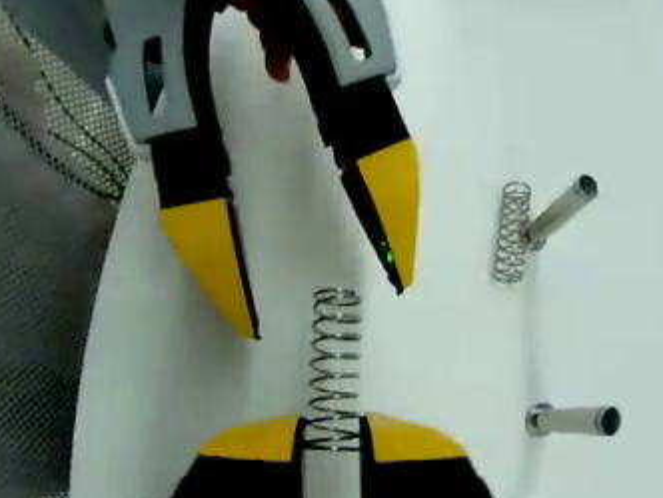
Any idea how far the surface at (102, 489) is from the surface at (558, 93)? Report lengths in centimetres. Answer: approx 35.6 centimetres
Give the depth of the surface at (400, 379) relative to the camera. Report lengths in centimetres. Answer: Roughly 18.3 centimetres.
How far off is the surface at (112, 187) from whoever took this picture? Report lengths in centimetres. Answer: The surface at (112, 187) sits about 29.7 centimetres away.
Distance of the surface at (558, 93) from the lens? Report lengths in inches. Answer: Maybe 9.6 inches.
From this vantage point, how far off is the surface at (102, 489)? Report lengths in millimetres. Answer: The camera is 158 millimetres from the surface at (102, 489).
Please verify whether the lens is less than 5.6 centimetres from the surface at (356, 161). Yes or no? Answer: No
